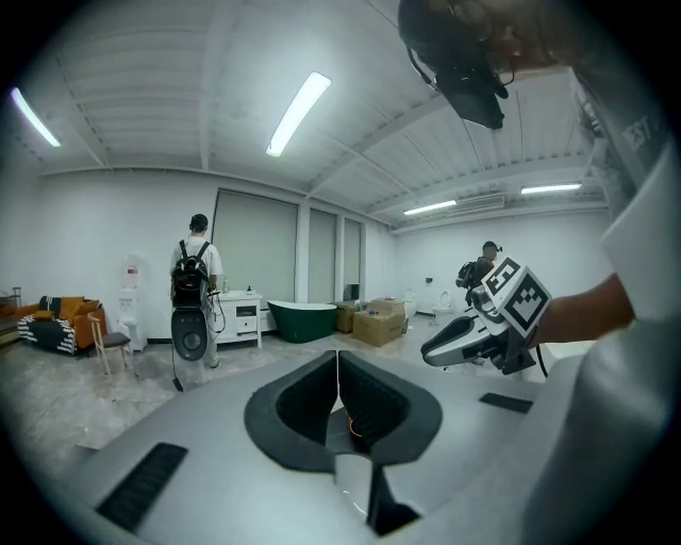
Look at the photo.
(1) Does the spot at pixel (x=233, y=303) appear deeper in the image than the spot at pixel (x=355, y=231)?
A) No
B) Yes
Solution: A
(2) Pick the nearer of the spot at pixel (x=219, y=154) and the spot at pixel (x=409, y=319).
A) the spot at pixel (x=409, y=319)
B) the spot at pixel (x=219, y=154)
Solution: B
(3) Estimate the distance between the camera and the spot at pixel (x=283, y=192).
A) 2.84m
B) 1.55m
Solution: A
